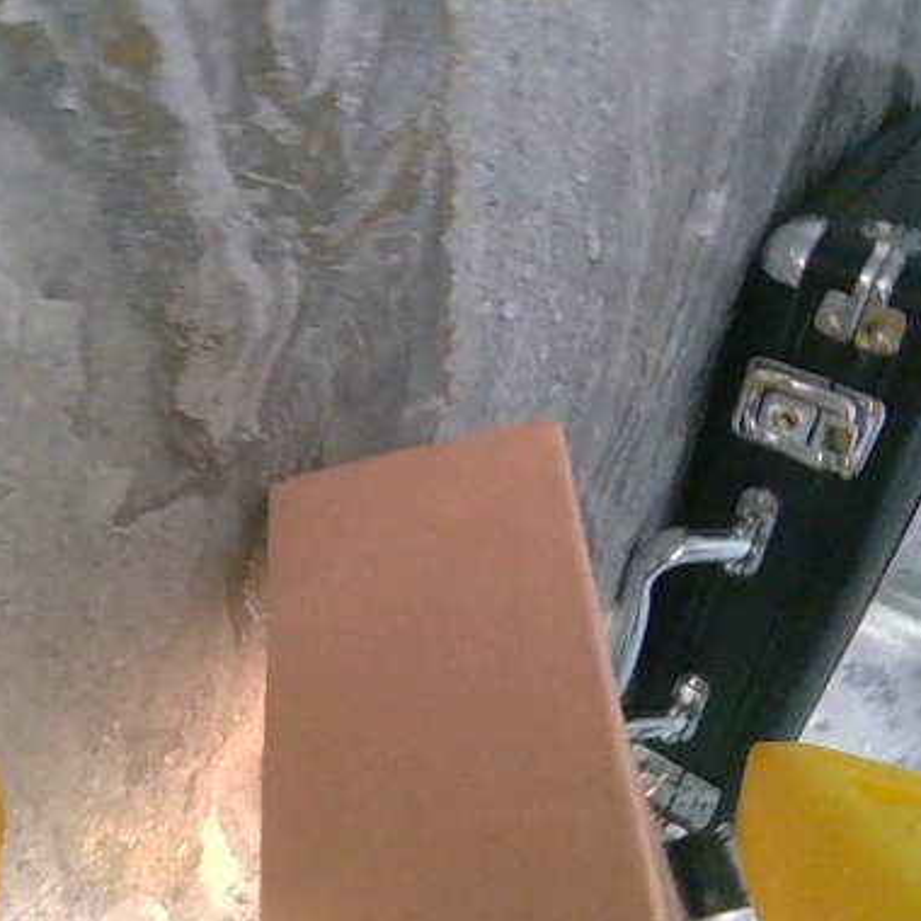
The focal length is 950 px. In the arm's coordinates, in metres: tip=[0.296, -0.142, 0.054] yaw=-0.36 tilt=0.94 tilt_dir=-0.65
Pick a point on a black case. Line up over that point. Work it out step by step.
Black case: at (885, 289)
Where the gripper would land: (88, 609)
Gap right in the picture ≈ 0.226 m
Gap up in the picture ≈ -0.045 m (measured in the arm's xy plane; from this camera angle, the point appears above the landing spot)
Picture right, in the arm's axes = (cos(yaw), sin(yaw)) = (cos(-0.36), sin(-0.36)) = (0.936, -0.352)
Picture up, in the arm's axes = (-sin(yaw), cos(yaw)) = (0.352, 0.936)
Move = gap right × picture right + gap up × picture up = 0.226 × (0.936, -0.352) + (-0.045) × (0.352, 0.936) = (0.196, -0.122) m
New position = tip + move = (0.296, -0.142) + (0.196, -0.122) = (0.492, -0.264) m
Length of the move = √(0.196² + (-0.122)²) = 0.231 m
Lined up to begin with (within 0.02 m)? 0.231 ≥ 0.02, so no
